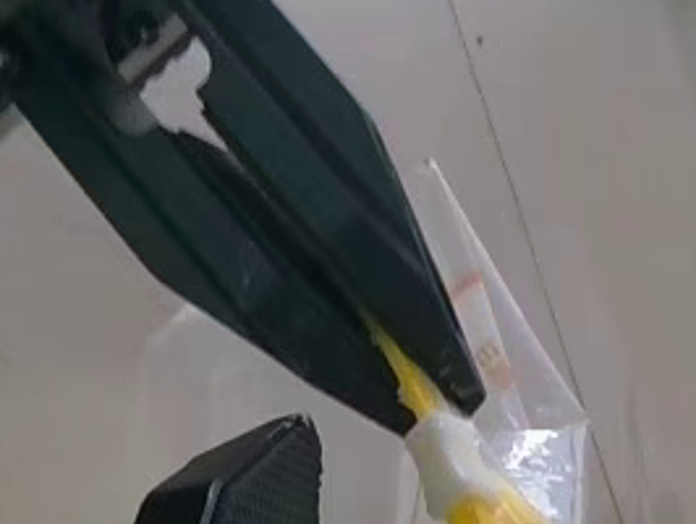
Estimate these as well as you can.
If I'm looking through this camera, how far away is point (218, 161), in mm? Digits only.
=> 133
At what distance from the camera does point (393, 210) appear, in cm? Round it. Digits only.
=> 13
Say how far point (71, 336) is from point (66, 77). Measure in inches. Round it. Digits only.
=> 6
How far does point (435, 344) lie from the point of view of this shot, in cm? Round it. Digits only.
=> 13
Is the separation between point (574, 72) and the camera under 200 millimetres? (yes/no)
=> no
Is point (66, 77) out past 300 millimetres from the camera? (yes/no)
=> no
